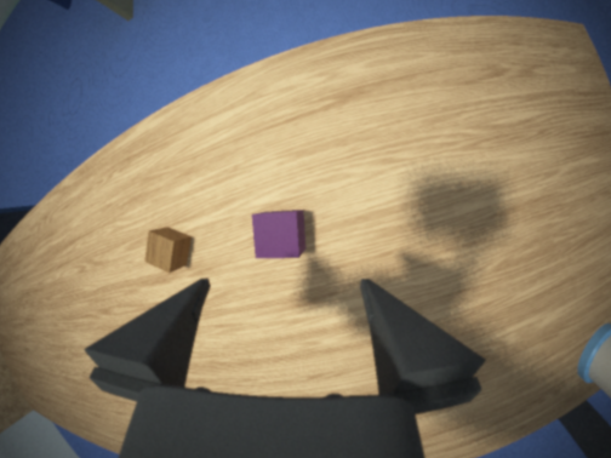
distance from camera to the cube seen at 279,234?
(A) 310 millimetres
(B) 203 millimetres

B

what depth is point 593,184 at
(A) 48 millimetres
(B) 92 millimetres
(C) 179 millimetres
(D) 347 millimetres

C

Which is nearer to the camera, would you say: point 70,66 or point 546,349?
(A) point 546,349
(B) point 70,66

A

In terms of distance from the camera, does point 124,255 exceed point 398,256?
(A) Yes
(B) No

A

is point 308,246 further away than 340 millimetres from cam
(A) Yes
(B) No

B

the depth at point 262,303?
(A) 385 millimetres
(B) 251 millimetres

B

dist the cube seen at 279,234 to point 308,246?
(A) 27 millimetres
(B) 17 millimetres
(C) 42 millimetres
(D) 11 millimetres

C

